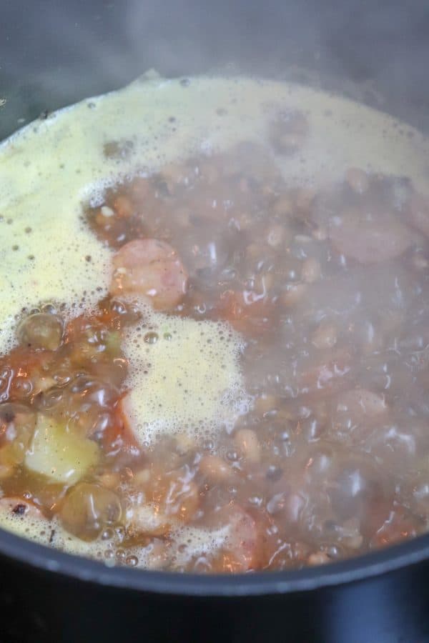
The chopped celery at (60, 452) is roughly 0.019 m across.
